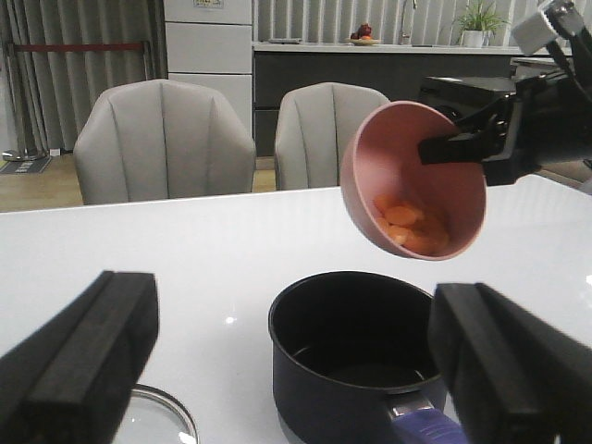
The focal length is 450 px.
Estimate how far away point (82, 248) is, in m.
0.698
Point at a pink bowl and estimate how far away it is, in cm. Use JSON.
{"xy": [381, 164], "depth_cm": 40.5}
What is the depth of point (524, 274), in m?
0.667
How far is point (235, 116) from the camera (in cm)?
128.2
